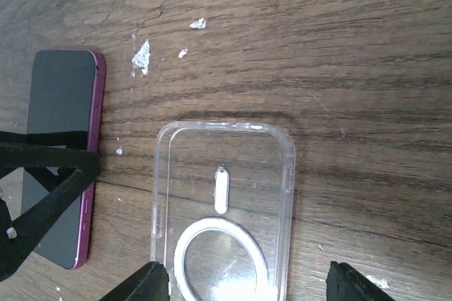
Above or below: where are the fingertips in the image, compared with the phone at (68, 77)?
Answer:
Below.
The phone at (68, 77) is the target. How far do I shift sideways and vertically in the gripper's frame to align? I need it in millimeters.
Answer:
Left: 118 mm; up: 40 mm.
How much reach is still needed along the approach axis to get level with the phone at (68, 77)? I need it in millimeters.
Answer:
Roughly 138 mm.
